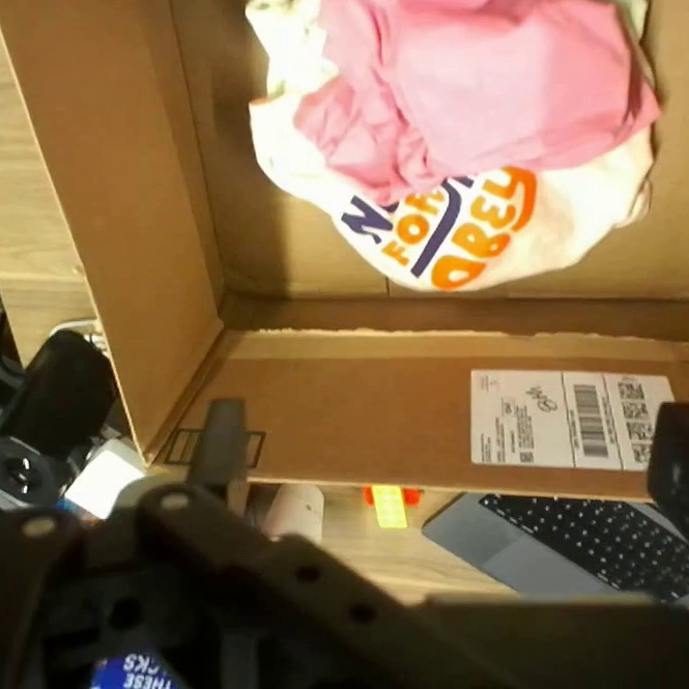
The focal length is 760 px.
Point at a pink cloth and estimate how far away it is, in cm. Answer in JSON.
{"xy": [491, 81], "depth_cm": 54.6}
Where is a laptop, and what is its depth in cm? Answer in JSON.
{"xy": [560, 547], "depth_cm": 90.7}
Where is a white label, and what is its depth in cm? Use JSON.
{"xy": [555, 420], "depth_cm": 57.9}
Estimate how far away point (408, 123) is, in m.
0.59
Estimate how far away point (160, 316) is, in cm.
60.4
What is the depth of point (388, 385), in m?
0.63
